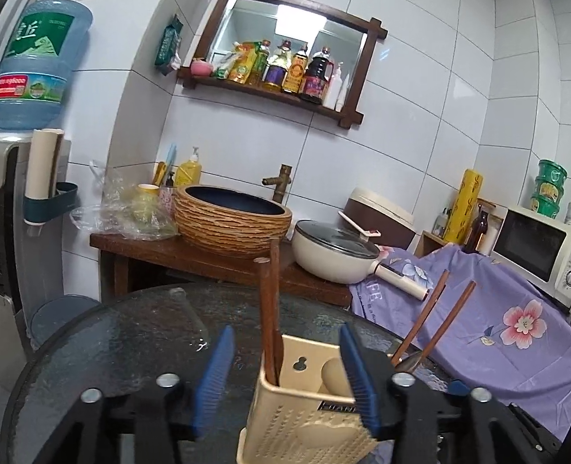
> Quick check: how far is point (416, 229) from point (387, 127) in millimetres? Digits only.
513
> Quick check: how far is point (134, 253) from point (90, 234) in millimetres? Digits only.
160
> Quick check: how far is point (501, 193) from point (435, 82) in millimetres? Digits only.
614
